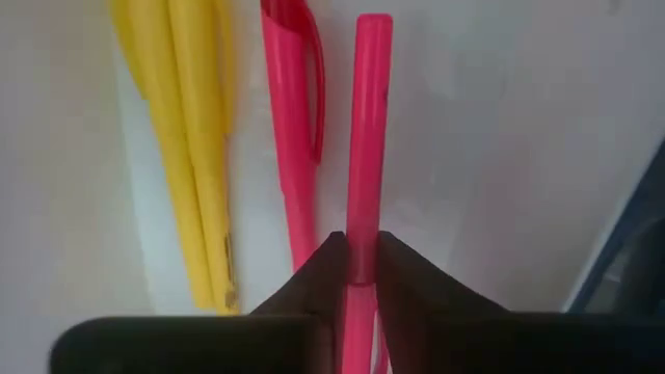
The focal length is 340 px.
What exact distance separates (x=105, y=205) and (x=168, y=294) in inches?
1.88

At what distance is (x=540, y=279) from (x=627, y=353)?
0.103 m

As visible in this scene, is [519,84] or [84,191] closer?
[519,84]

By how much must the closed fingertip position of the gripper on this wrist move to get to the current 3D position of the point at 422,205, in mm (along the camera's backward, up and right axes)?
(-11, 13, 23)

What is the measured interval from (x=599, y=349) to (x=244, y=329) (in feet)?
0.125

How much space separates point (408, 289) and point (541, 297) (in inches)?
3.59

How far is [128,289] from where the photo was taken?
0.502 feet

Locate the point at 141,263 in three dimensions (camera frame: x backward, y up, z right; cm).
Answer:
(-14.5, -3.2, -8.1)

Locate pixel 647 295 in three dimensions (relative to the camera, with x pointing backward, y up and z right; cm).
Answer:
(-12.5, -3.9, 11.9)

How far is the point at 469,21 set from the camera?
96mm

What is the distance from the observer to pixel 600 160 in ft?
0.349

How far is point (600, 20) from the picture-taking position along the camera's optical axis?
9.2 cm

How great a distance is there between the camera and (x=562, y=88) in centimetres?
9.9

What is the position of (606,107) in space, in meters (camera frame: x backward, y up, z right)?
(-0.100, 0.025, 0.083)

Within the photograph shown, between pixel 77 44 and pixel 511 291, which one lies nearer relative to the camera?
pixel 77 44

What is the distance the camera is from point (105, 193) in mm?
132

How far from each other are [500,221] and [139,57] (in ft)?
0.418

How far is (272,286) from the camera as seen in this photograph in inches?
5.64

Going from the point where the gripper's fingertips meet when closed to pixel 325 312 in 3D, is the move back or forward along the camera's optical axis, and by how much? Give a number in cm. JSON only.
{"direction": "back", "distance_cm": 5.1}

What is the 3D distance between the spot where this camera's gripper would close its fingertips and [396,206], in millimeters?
22

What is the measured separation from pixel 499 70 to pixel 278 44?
0.213 feet

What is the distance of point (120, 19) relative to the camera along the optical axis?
9.7cm

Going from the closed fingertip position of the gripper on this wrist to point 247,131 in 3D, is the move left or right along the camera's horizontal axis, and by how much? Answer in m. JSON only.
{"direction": "left", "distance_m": 0.039}

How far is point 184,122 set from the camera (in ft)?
0.342
